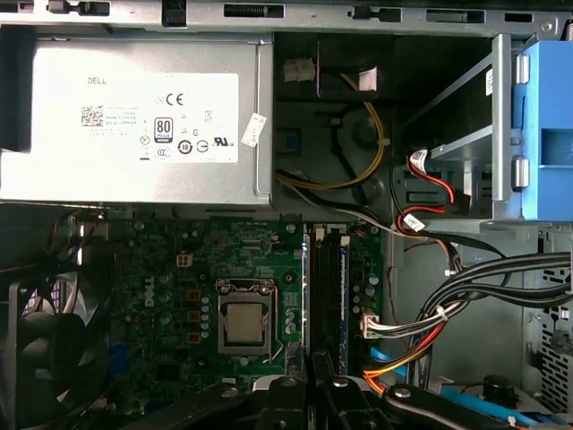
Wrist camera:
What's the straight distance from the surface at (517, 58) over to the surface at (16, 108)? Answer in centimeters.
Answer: roughly 23.6 cm
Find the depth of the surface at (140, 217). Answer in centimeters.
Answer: roughly 31.3 cm
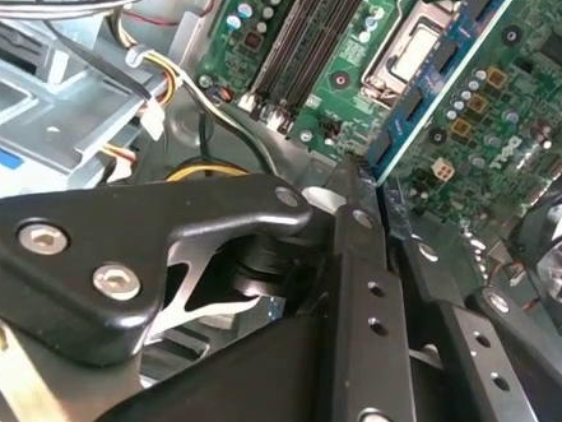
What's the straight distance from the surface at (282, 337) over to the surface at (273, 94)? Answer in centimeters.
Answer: roughly 25.3 cm
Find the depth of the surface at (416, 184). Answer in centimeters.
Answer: roughly 34.4 cm
